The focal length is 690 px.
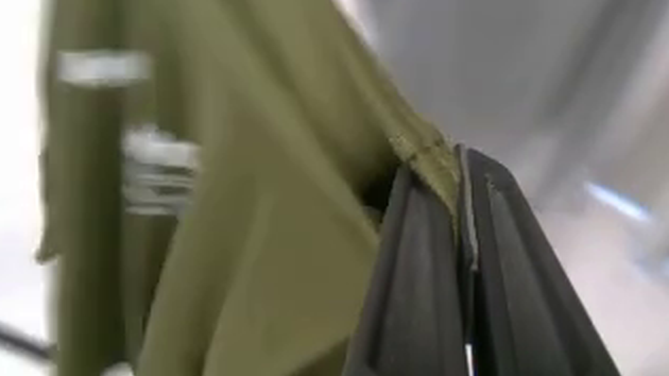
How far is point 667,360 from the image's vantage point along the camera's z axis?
119.7 cm

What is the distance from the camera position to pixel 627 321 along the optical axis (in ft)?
4.03

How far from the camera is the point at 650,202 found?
4.266 feet

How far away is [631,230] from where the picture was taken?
133.9 cm

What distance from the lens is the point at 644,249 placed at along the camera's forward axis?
1.27m

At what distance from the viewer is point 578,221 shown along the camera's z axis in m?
1.33

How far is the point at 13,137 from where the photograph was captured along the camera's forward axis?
3.984 ft

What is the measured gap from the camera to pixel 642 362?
118.8 centimetres
